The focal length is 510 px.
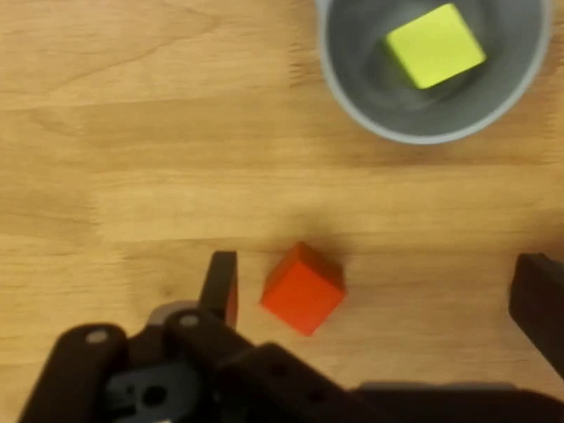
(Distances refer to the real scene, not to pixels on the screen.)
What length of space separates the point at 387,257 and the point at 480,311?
0.062m

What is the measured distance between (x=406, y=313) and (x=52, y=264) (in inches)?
8.11

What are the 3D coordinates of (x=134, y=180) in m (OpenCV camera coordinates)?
(-0.081, -0.017, 0.281)

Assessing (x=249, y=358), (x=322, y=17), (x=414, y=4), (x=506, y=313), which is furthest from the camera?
(x=506, y=313)

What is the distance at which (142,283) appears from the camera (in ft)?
0.977

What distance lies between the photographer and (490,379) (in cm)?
30.2

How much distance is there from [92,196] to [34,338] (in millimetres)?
101

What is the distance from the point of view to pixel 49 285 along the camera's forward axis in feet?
0.989

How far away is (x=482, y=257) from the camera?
0.282m

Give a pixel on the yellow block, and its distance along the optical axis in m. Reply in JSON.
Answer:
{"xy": [436, 47], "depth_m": 0.218}

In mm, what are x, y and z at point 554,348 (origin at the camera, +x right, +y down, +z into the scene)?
(72, 36, 137)

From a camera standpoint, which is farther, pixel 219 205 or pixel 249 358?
pixel 219 205

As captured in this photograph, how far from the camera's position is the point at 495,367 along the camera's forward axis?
0.985 ft

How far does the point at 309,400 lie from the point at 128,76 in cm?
22.4

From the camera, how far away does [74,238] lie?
0.293 m

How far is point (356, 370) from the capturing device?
0.306 meters

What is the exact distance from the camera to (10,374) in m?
0.320
